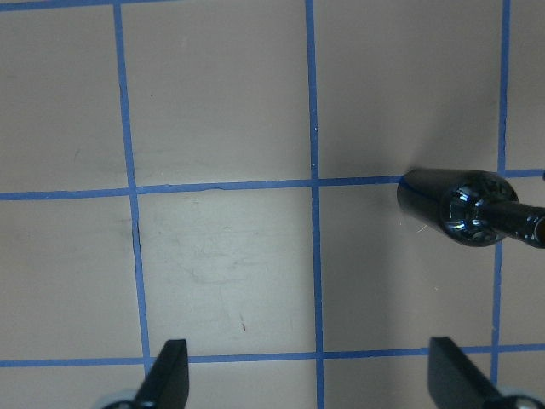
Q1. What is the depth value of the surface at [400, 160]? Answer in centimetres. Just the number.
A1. 51.2

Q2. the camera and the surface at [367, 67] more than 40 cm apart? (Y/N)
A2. Y.

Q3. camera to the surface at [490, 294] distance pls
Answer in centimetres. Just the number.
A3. 53.1

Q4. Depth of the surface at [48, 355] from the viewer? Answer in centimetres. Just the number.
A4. 55.2

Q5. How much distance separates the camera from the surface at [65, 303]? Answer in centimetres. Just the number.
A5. 54.3

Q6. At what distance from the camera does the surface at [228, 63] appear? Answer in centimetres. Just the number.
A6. 50.0

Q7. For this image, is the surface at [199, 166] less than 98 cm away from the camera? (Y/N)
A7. Y.

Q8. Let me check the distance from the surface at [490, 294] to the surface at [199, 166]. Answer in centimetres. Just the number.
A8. 42.6

